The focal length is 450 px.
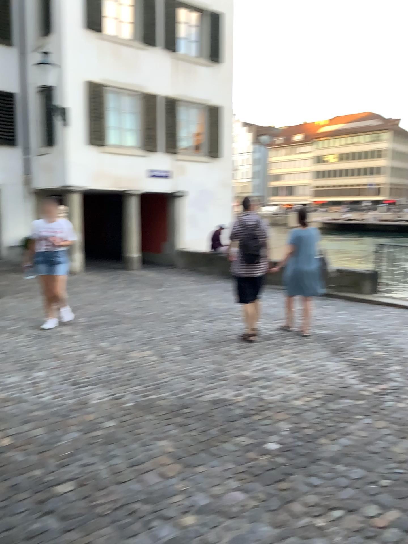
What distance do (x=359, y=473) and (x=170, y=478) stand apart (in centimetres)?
107

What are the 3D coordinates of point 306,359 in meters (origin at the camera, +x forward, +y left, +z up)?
(4.71, -1.07, -0.97)

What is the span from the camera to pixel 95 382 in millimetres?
3891

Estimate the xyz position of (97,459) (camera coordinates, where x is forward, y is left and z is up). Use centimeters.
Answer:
(268, 62, -114)

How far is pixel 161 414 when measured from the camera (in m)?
3.29

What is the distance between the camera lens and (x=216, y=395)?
3.68 meters

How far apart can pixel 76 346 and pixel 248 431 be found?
250cm

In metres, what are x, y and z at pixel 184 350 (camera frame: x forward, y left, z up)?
(4.92, 0.20, -0.92)

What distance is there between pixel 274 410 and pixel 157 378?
1.14 m

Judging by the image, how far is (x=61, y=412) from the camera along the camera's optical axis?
3.30 m

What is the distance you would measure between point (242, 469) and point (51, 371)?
7.31 ft

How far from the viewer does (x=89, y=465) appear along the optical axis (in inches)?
103

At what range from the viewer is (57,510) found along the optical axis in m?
2.21

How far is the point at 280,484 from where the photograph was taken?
245cm

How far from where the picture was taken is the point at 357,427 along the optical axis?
10.4 ft

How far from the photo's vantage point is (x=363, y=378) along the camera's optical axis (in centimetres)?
416
